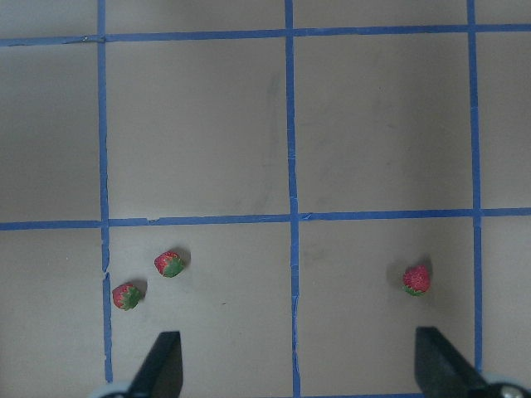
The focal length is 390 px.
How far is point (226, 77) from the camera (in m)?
0.494
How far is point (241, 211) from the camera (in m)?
0.497
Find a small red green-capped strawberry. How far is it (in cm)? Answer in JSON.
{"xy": [168, 263], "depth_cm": 46.8}
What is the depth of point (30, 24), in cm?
49.1
